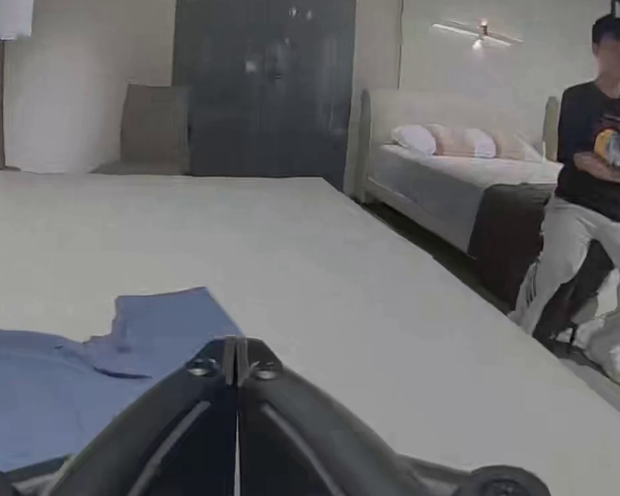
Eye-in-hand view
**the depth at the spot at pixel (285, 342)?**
49.2 centimeters

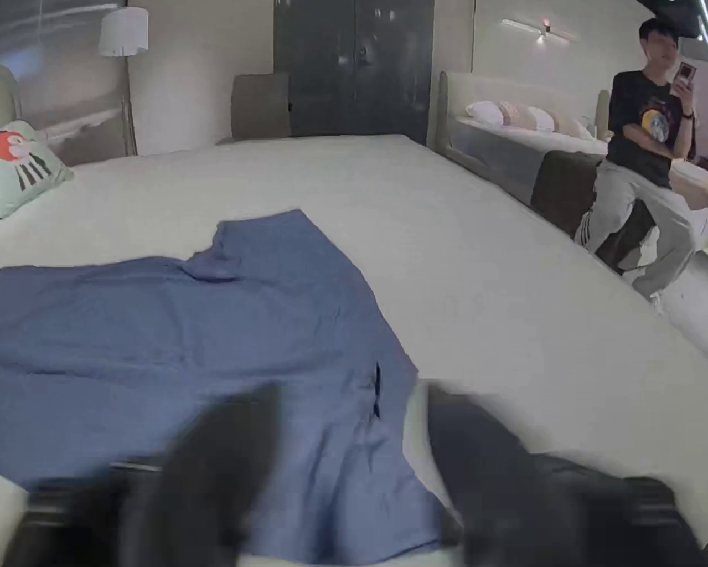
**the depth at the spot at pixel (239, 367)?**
25.3 centimeters

